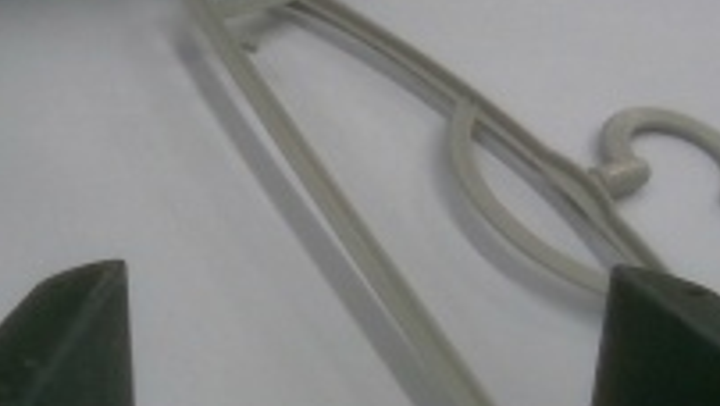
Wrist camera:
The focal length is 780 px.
Estimate how far from the lens the point at (675, 389) is. Measure in metres. 0.088
Looking at this photo, what's the depth of the point at (383, 126)? Measure in metres. 0.323
The point at (162, 108) is how far from the camera? Measure in metres. 0.309
Which one is more in the foreground, the point at (429, 62) or the point at (115, 197)? point at (115, 197)
What is the distance between the camera and the point at (119, 8)? Measure in metres. 0.354
What's the distance to the point at (454, 251) from the camera position? Measure in metres. 0.279
